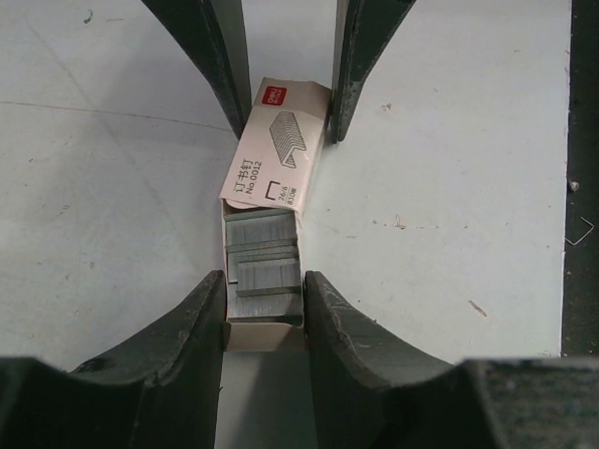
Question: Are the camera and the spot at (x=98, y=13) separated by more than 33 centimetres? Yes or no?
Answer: no

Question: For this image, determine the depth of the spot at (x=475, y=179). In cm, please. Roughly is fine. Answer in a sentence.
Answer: Relative to the camera, the spot at (x=475, y=179) sits at a depth of 17 centimetres.

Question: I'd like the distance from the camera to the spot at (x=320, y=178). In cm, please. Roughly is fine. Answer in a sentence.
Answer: Relative to the camera, the spot at (x=320, y=178) sits at a depth of 18 centimetres.

